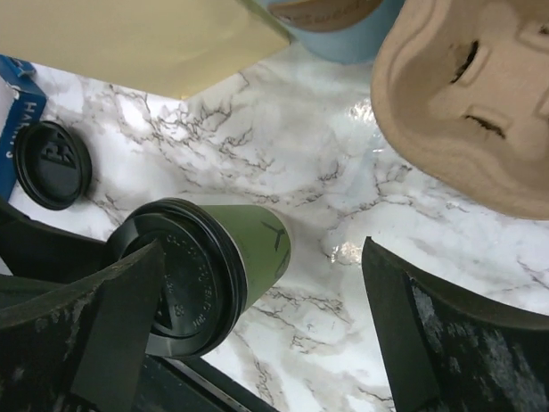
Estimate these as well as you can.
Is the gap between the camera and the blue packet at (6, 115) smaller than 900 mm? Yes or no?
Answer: Yes.
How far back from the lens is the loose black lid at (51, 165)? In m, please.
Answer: ~0.378 m.
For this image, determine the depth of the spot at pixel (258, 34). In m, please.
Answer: ~0.229 m.
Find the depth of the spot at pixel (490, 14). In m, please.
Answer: ~0.155 m.
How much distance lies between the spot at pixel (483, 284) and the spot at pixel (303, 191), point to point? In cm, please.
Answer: ~13.6 cm.
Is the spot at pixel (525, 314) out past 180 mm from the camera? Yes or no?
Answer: No.
